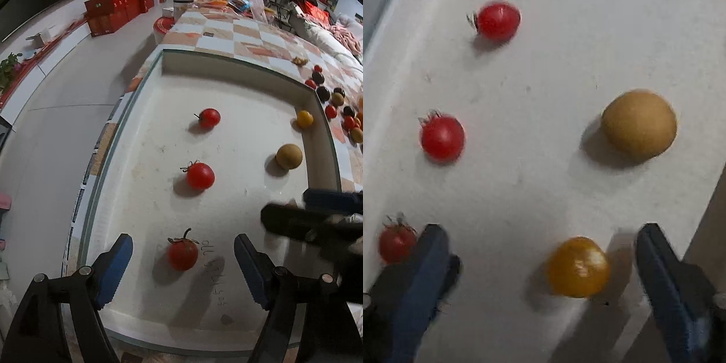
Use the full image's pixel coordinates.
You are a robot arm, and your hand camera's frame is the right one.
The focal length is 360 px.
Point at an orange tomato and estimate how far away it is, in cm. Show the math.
Position in the image: (577, 267)
Endpoints: (545, 264), (610, 270)
Apparent size = √((610 − 545)² + (270 − 264)²) = 65 px
True size ≈ 2.4 cm
Distance from the camera = focal length × true size ÷ apparent size = 360 × 2.4 ÷ 65 = 13.3 cm
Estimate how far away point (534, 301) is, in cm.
14.4
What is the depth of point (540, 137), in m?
0.155
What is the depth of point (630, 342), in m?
0.124
